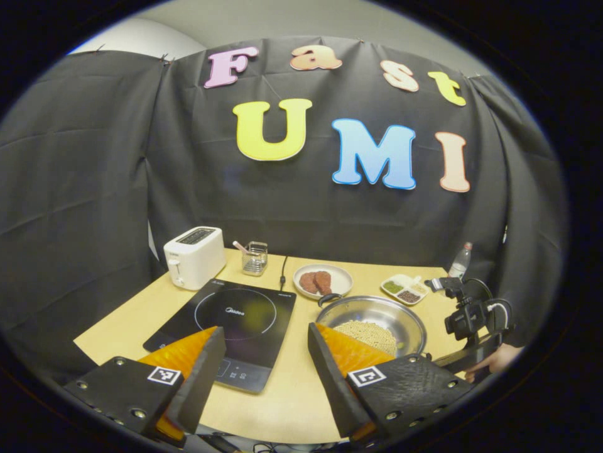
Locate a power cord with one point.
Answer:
(282, 277)

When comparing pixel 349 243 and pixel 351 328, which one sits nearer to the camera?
pixel 351 328

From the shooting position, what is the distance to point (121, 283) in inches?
26.87

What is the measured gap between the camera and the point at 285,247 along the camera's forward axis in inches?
35.93

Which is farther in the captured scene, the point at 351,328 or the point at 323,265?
the point at 323,265

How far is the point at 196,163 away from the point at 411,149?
987 millimetres

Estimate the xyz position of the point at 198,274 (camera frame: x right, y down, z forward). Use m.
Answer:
(-0.326, 0.174, 0.564)

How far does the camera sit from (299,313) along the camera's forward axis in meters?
0.54

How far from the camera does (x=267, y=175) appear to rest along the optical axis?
820 millimetres

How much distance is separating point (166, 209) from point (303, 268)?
782 millimetres

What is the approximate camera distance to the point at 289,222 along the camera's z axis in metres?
0.88

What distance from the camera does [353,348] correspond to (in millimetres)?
109

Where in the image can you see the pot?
(356,311)

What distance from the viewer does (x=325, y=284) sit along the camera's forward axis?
0.66m

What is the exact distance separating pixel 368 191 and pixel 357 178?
0.255ft

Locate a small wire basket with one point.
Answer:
(255, 258)

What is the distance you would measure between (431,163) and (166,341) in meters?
1.16

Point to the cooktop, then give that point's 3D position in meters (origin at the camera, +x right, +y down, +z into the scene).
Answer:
[237,311], at (-0.158, 0.249, 0.452)

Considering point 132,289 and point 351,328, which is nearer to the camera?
point 351,328

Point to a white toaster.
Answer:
[192,257]

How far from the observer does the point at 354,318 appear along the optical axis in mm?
474

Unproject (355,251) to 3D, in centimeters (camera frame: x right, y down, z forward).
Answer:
(25.0, 12.5, 88.7)
